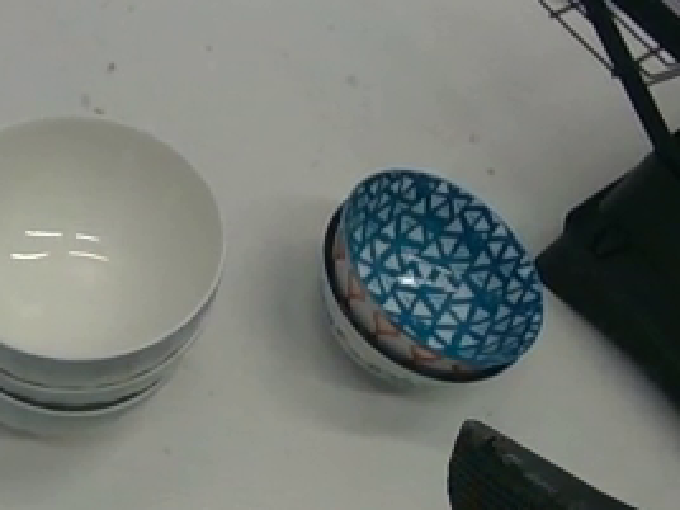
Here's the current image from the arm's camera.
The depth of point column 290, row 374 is 51.8 cm.
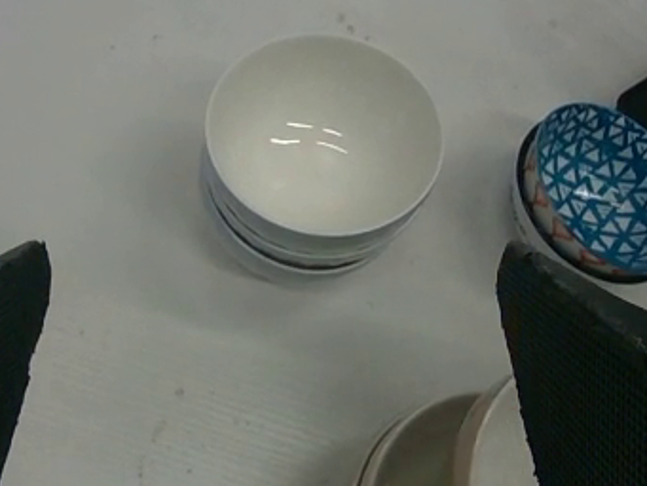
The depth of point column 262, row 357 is 42.3 cm.
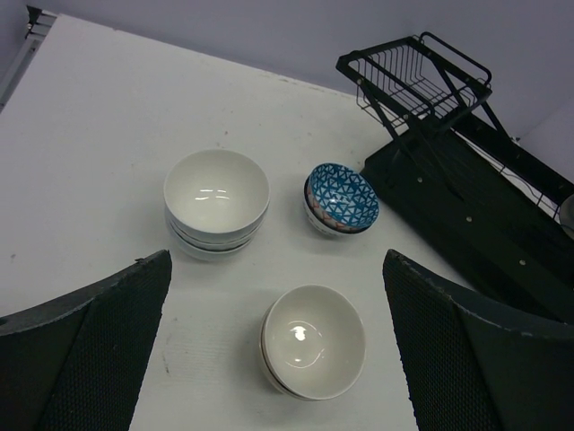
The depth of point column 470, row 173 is 72.1 cm.
